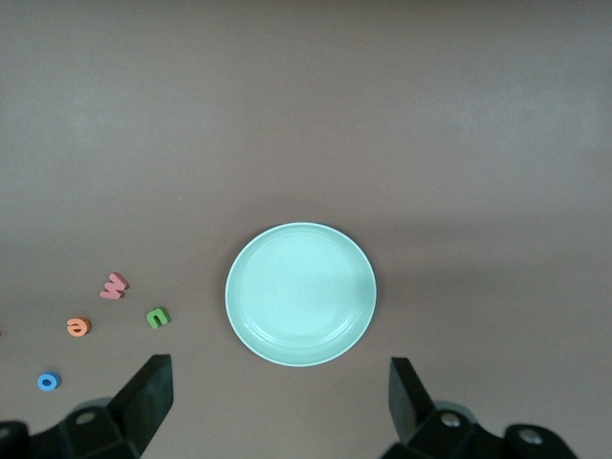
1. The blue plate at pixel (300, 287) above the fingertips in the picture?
yes
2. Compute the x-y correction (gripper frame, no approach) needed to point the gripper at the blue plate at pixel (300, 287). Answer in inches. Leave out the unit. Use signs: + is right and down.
[0.1, 2.2]
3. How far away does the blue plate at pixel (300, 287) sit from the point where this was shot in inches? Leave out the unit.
19.9
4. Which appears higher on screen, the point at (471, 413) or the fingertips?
the fingertips
